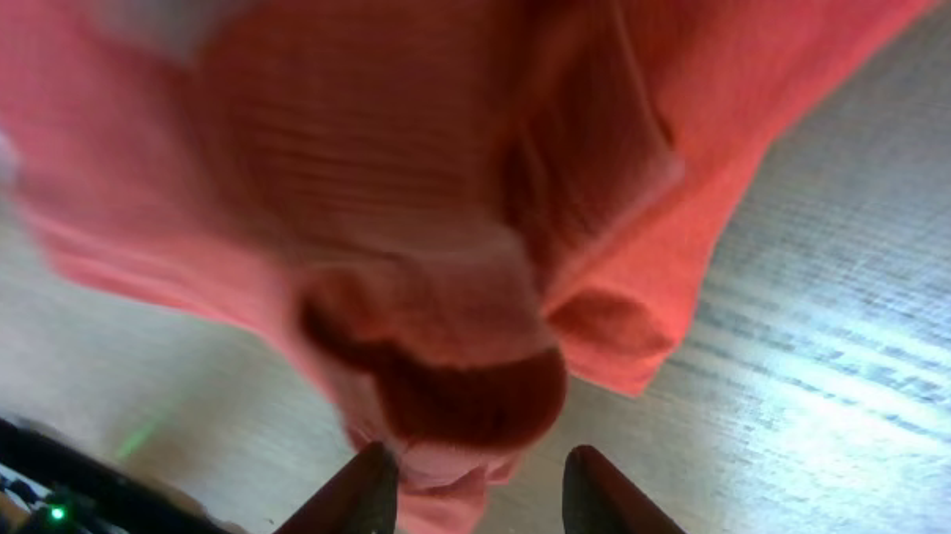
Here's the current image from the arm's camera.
(1) What distance separates the red fabric at pixel (386, 189) from the camera? Answer in centimetres.
Solution: 12.3 centimeters.
(2) Say whether the arm needs to shift left or right to align with the red fabric at pixel (386, 189).
Solution: Should be left.
(3) Tell me whether the red fabric at pixel (386, 189) is above or below the gripper axis in the wrist view, and how far. Answer in centimetres.
Solution: I'd say 4.0 centimeters up.
